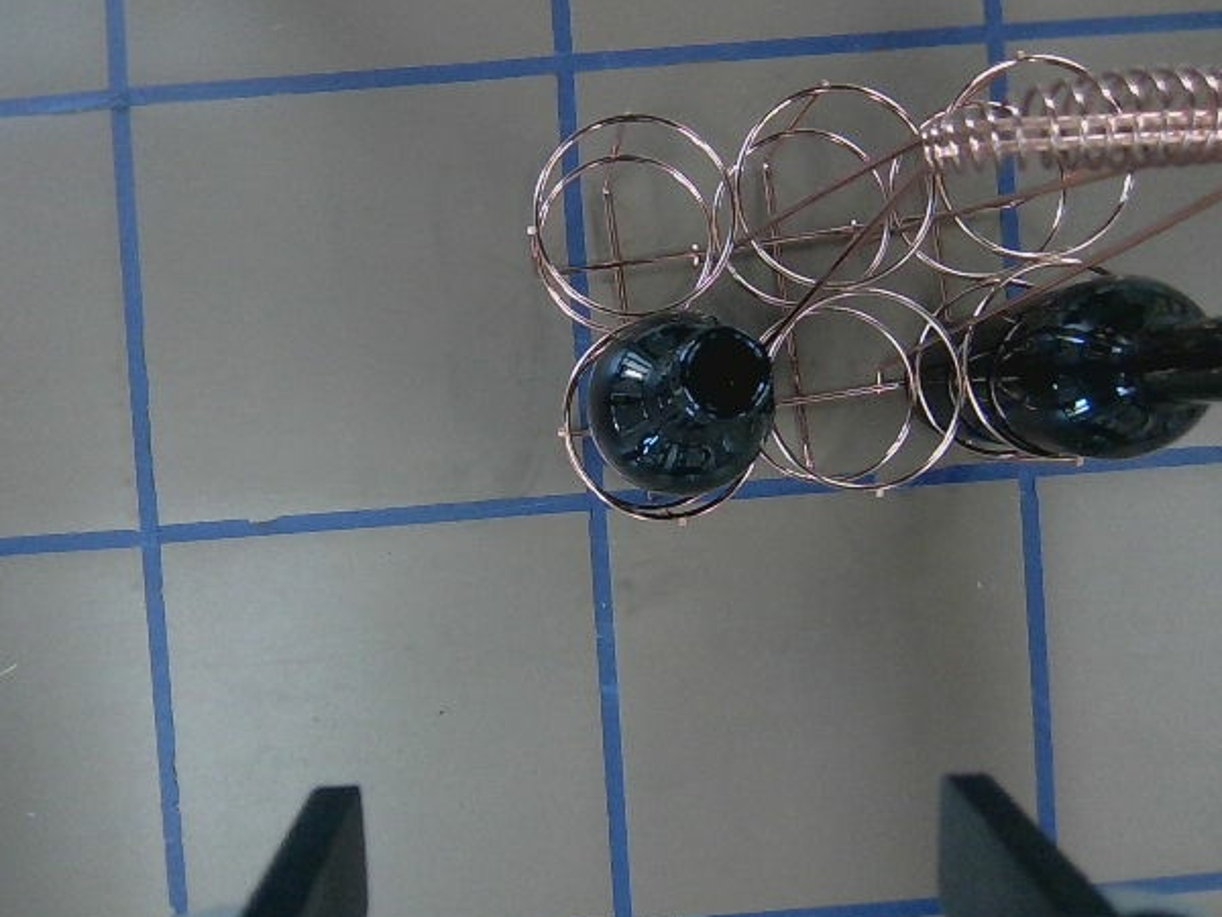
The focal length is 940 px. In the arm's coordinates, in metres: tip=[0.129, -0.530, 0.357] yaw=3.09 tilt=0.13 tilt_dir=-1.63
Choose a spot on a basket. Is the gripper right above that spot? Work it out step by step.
Basket: pixel (1080, 119)
Where the gripper would land: (600, 585)
Gap right in the image ≈ 0.093 m
Gap up in the image ≈ 0.126 m
Image right, in the arm's axes = (cos(yaw), sin(yaw)) = (cos(3.09), sin(3.09)) = (-0.999, 0.052)
Image up, in the arm's axes = (-sin(yaw), cos(yaw)) = (-0.052, -0.999)
Move = gap right * image right + gap up * image up = 0.093 * (-0.999, 0.052) + 0.126 * (-0.052, -0.999) = (-0.099, -0.121) m
New position = tip + move = (0.129, -0.530) + (-0.099, -0.121) = (0.030, -0.651) m
Length of the move = sqrt((-0.099)^2 + (-0.121)^2) = 0.156 m
Lined up (within 0.02 m)? 0.156 >= 0.02, so no
